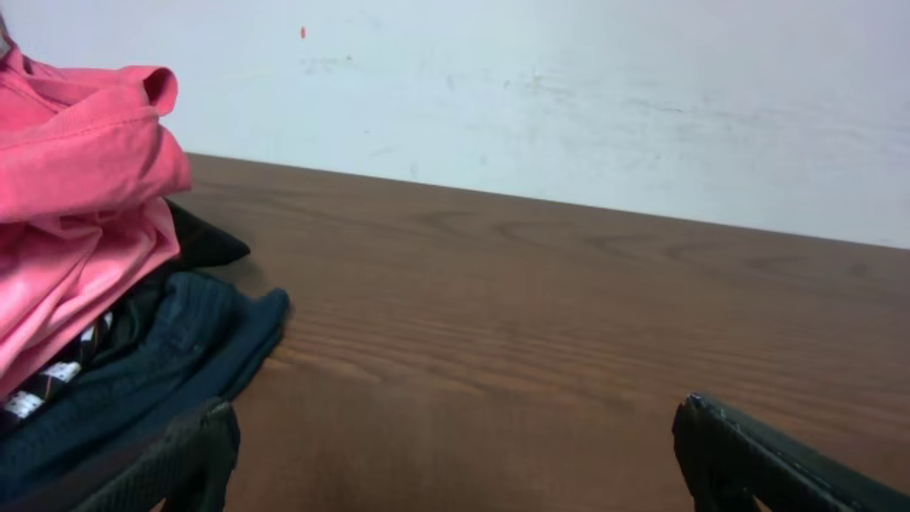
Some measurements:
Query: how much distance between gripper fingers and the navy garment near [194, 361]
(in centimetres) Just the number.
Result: 25.1
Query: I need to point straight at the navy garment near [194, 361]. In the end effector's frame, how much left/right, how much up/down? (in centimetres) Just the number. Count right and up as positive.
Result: (-16.3, -11.1)
